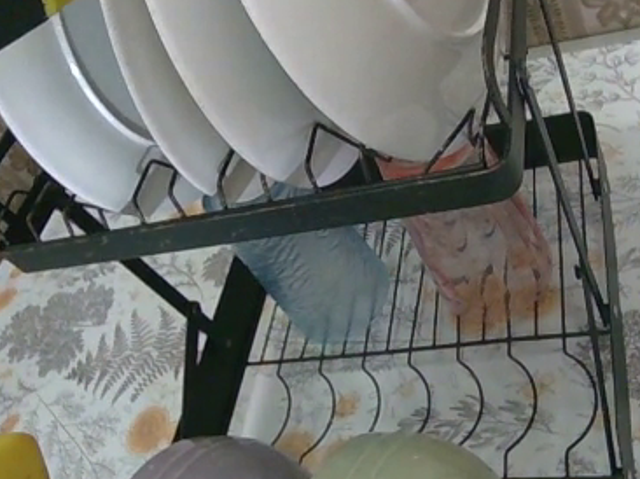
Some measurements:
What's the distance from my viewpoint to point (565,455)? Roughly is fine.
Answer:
40 cm
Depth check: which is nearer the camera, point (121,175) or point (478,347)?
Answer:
Point (121,175)
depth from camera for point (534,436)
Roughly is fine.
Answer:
42 cm
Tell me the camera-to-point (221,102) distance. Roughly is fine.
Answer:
24 cm
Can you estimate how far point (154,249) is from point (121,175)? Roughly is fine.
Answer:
5 cm
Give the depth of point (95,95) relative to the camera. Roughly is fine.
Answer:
33 cm
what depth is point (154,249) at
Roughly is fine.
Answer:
31 cm
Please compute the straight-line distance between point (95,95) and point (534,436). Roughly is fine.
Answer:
32 cm
